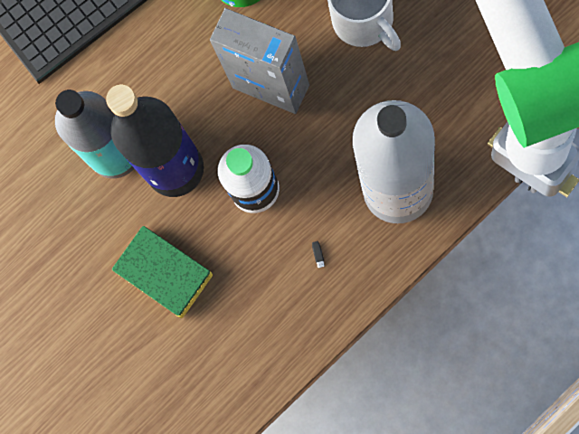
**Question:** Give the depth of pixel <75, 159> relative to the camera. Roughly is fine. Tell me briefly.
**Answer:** Depth: 1.7 meters.

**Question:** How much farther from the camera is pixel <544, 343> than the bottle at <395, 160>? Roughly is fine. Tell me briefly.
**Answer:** Close to 1.0 meters.

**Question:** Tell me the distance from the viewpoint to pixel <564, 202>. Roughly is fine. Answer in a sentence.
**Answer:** I'd say 2.4 meters.

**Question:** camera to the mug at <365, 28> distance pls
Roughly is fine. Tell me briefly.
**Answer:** 1.6 meters, roughly.

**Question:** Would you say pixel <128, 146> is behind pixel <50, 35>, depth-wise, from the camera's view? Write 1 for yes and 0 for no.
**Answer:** 0

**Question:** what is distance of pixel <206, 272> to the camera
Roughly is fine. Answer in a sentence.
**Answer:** It's 1.6 meters away.

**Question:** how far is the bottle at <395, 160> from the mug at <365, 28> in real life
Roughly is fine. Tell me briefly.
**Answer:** approx 0.3 meters

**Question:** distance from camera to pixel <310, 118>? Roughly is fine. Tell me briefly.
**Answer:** 1.6 meters from the camera.

